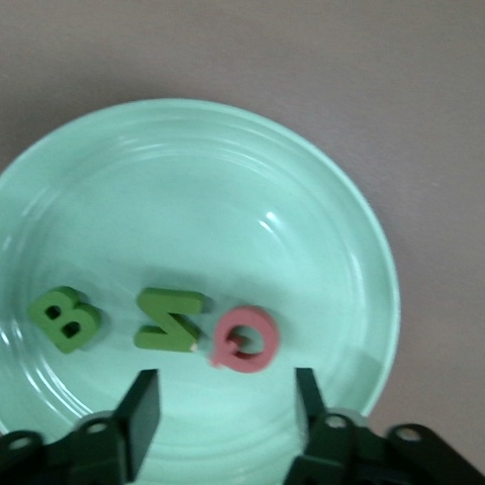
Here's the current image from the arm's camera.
1. From the wrist camera's point of view, how high or low is the green plate at x=179, y=194 relative to the gripper's aim? Measure in m. No need to be exact. Digits only. Use signs: + is down.
-0.08
2. Compared with the jaws, is the green plate at x=179, y=194 on the left or the right?
left
3. the depth at the green plate at x=179, y=194? Measure in m. No need to be exact. Digits only.
0.18
